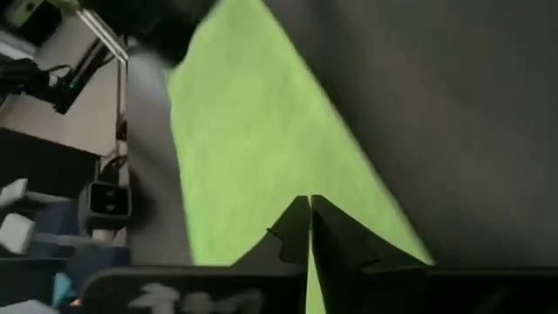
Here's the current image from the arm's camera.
**Need the camera-distance difference: point 378,134 minus point 418,222.
A: 5.4 cm B: 2.8 cm**
B

**From the camera, how far is point 429,194?
A: 27.9 cm B: 14.6 cm**
B

**Depth reading at point 480,215?
A: 27.7 cm B: 6.1 cm C: 59.0 cm D: 13.0 cm**
D

**What's nearer the camera in this picture, point 47,183 or point 393,60?
A: point 47,183 B: point 393,60**
B

**Let me know the depth of point 311,170.
A: 13.3 cm B: 19.3 cm**
B

